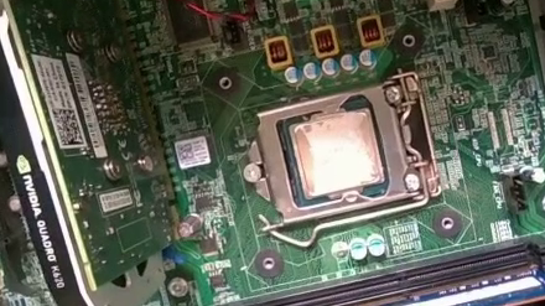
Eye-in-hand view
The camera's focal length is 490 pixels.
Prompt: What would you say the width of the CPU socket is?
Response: 5.1 centimeters

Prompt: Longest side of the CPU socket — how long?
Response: 7.3 centimeters

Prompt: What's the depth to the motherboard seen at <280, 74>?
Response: 19.6 centimeters

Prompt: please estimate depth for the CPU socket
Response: 19.4 centimeters

